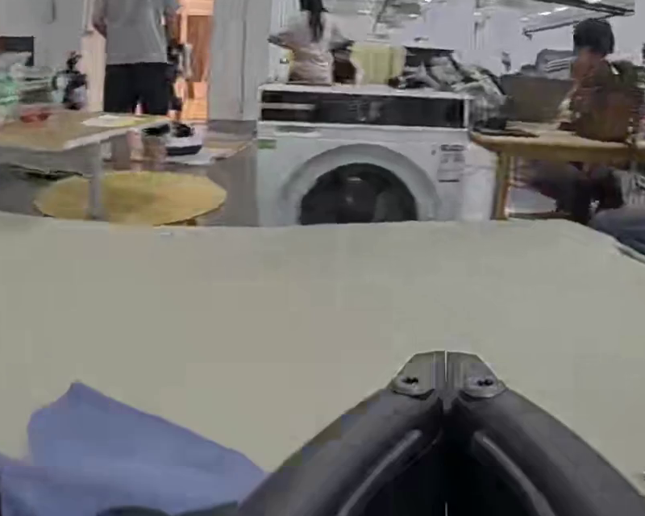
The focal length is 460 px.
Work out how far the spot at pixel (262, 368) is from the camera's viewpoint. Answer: approx. 512 mm
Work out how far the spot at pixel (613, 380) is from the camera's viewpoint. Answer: approx. 433 mm
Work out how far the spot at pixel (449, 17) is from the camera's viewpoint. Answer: approx. 6559 mm
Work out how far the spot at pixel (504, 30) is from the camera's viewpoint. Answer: approx. 6565 mm
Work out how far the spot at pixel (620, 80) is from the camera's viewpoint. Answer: approx. 1063 mm
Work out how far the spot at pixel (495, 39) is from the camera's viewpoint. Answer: approx. 6623 mm
